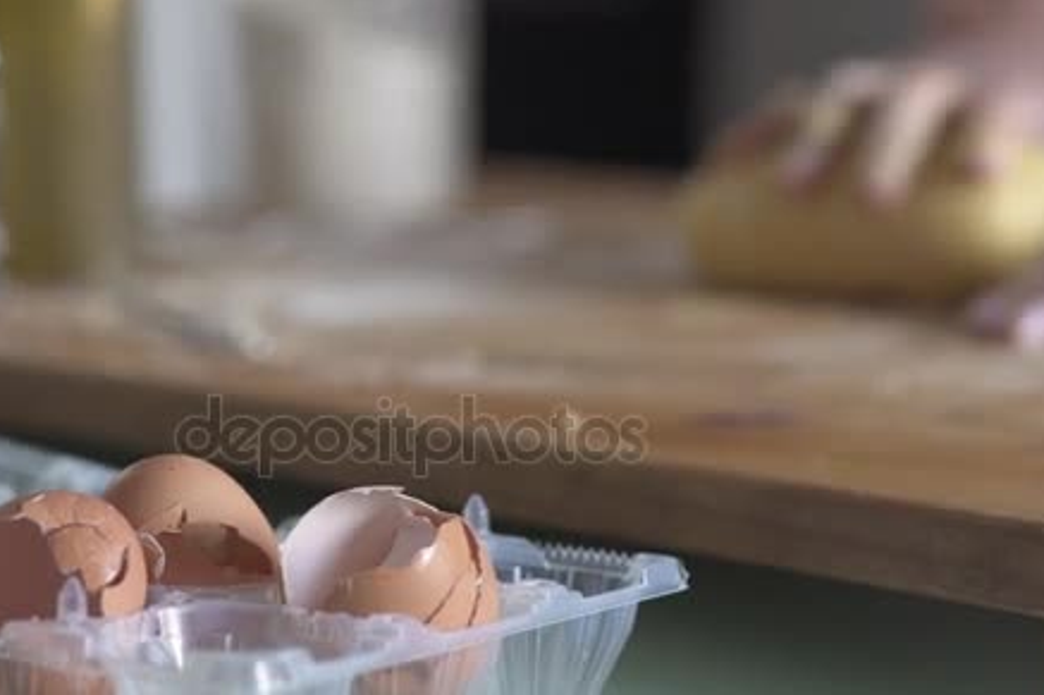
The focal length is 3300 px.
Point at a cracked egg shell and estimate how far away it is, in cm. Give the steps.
Pixel: (390, 562)
Edges: (285, 540), (495, 583)
Apparent span = sqrt((495 - 285)^2 + (583 - 540)^2) = 214 px
True span: about 4.8 cm
Distance from the camera = focal length * true span / apparent span = 3300 * 4.8 / 214 = 74.0 cm
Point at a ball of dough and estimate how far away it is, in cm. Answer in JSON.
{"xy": [899, 237], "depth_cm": 123.6}
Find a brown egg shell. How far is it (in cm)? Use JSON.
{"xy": [39, 564], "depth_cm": 71.8}
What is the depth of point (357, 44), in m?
1.59
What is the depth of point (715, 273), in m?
1.29
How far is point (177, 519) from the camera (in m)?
0.76
